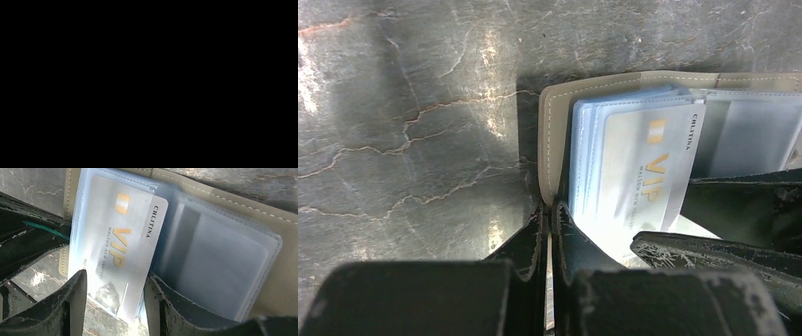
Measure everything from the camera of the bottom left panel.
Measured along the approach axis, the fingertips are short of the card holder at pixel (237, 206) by 1.1 cm.
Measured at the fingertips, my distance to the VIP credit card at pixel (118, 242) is 2.3 cm.
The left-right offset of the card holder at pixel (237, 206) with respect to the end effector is 6.4 cm to the right.
